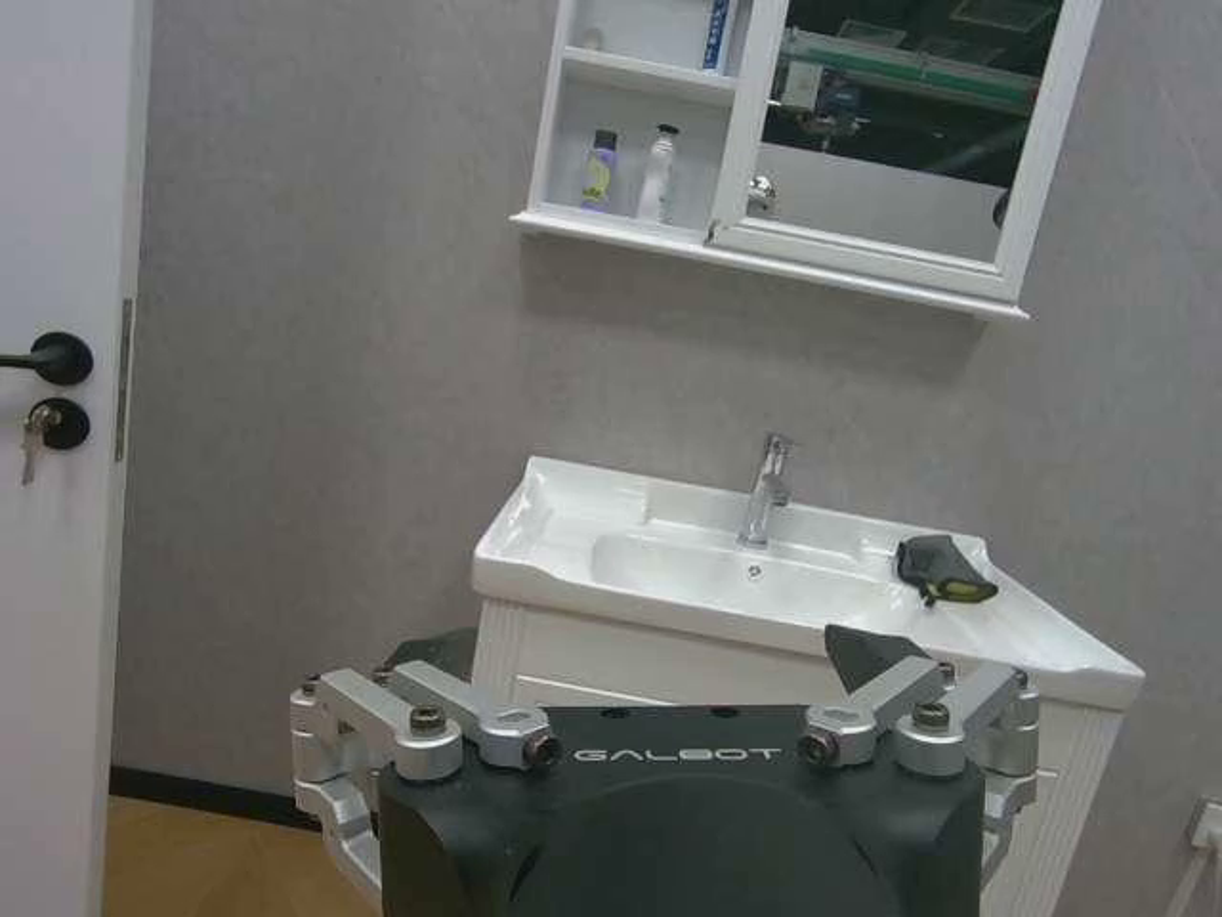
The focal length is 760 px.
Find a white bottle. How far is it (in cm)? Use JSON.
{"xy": [659, 167], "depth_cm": 113.8}
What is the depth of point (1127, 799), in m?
1.405
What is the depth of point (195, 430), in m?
1.322
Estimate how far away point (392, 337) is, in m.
1.275
